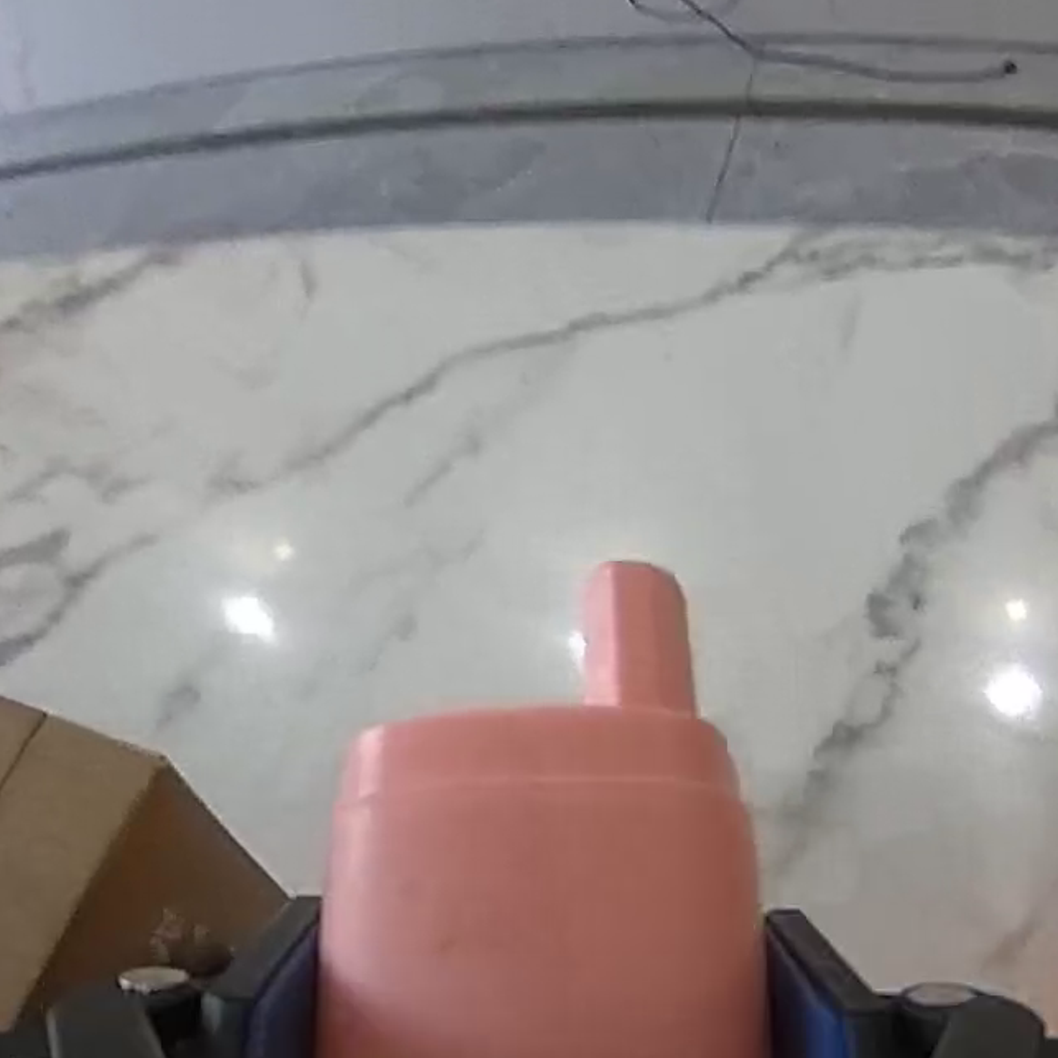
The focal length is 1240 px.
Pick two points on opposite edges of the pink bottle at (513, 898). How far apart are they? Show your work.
Physical size: about 4.3 cm
Opposite edges: (321, 905), (757, 891)
Size in the image = sqrt((757 - 321)^2 + (905 - 891)^2) = 436 px
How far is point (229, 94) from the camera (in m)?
1.755
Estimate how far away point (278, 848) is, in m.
0.361
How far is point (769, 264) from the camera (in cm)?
50.4
